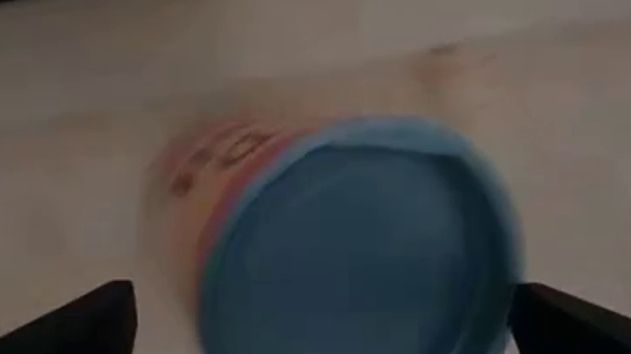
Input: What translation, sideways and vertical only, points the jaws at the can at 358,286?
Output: Right 0.5 cm, up 0.2 cm.
